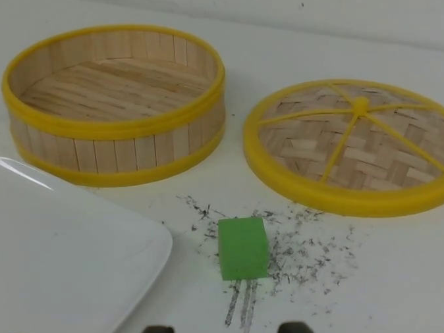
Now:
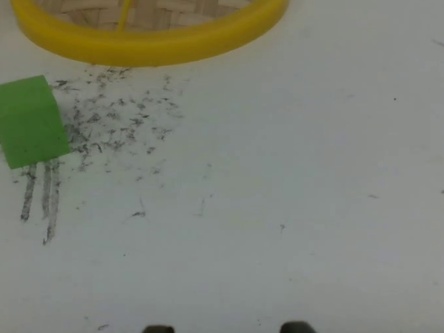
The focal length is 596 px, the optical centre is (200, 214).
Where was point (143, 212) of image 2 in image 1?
out of view
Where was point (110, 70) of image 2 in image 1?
[307, 211]
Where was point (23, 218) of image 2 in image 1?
[226, 323]
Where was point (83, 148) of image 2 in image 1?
[277, 276]
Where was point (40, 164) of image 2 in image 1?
[243, 281]
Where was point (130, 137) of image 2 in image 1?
[313, 275]
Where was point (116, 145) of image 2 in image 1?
[301, 280]
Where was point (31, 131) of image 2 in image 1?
[245, 259]
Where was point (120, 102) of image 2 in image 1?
[310, 242]
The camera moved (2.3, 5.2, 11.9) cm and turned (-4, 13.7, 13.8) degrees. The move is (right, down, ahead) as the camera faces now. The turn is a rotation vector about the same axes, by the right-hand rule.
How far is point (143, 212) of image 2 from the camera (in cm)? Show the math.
In image 1: out of view, so can't triangulate
Estimated depth ~ 30.8 cm
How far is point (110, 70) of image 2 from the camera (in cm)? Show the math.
In image 1: (307, 211)
Lens distortion: small
Corrected for the turn = (307, 211) rotated by (4, -13.7, -13.8) degrees = (156, 162)
Parallax in y = 162 - 70 = 92 px
Pixels from centre = 162 - 214 = -52 px
Depth = (focal length * move down - pixels from centre * move ahead) / parallax = (596 * 5.2 - (-52) * 11.9) / 92 = (3099.2 - (-618.8)) / 92 = 3718 / 92 = 40.4 cm
